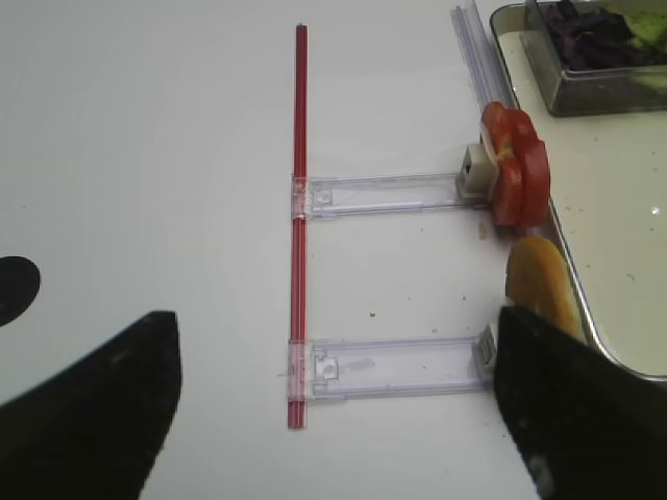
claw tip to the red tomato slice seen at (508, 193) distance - 0.252 m
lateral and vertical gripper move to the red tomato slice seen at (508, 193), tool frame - 0.116 m to the right, then 0.034 m down
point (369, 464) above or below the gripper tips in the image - below
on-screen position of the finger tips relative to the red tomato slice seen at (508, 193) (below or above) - below
